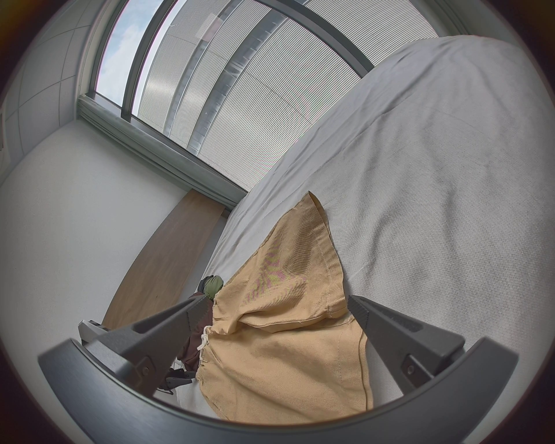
### Measured from the camera, is the spot at x=271, y=90 farther than the spot at x=191, y=136?
No.

### Determine whether the spot at x=288, y=314 is positioned at a distance of less than 0.13 m from the camera.
No.

### Can you tell how far the spot at x=216, y=307 is from the camera? Tell me briefly.
Roughly 0.403 m.

### 0.1 m — is the spot at x=335, y=202 closer than that to the camera?
No.

